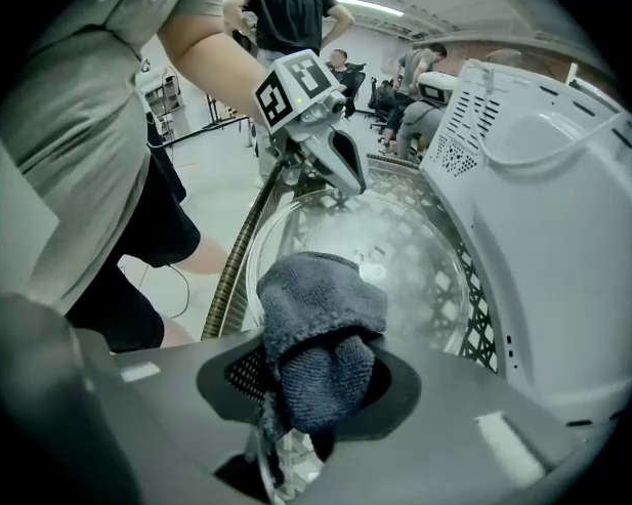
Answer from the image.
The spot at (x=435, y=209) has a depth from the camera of 26 cm.
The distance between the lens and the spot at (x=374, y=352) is 7 cm.
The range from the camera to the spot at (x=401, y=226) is 22 cm.
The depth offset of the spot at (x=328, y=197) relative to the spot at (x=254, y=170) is -125 cm.
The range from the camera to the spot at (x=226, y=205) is 121 cm.
